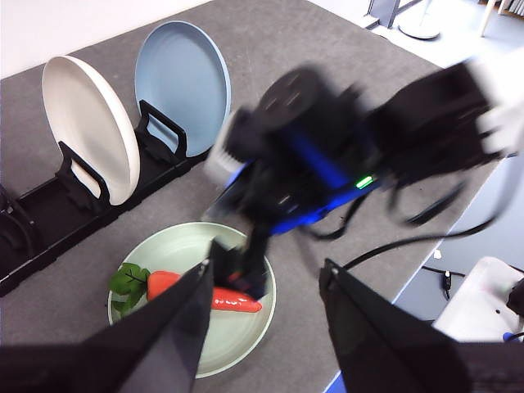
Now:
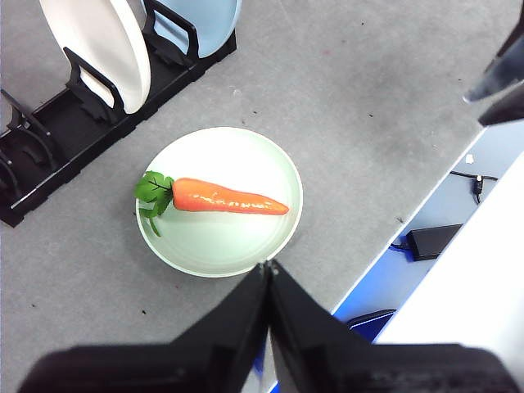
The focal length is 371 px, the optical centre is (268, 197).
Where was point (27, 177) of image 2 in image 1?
[2, 262]
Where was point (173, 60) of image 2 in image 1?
[161, 157]
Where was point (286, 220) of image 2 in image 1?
[258, 318]
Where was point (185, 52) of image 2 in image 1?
[173, 151]
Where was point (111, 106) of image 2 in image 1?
[97, 196]
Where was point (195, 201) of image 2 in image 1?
hidden
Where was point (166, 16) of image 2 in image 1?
[159, 120]
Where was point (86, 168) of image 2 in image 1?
[63, 255]
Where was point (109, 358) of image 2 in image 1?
on the gripper
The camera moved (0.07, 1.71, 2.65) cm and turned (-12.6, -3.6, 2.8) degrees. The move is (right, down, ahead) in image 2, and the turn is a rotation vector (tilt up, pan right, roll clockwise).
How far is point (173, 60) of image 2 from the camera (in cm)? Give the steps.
Same point in image 1: (161, 157)
Lens distortion: small
With the camera's turn undone = (161, 157) rotated by (12.6, 3.6, -2.8) degrees = (178, 77)
Shift in y = 77 - 60 = 17 px
Pixels from centre = 77 - 197 = -120 px
Depth = (focal length · move down - pixels from centre · move ahead) / shift = (371 · 1.71 - (-120) · 2.65) / 17 = (634.41 - (-318)) / 17 = 952.41 / 17 = 56.0 cm
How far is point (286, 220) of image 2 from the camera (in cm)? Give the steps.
Same point in image 1: (258, 318)
Lens distortion: small
With the camera's turn undone = (258, 318) rotated by (12.6, 3.6, -2.8) degrees = (285, 232)
Shift in y = 232 - 220 = 12 px
Pixels from centre = 232 - 197 = 35 px
Depth = (focal length · move down - pixels from centre · move ahead) / shift = (371 · 1.71 - 35 · 2.65) / 12 = (634.41 - 92.75) / 12 = 541.66 / 12 = 45.1 cm
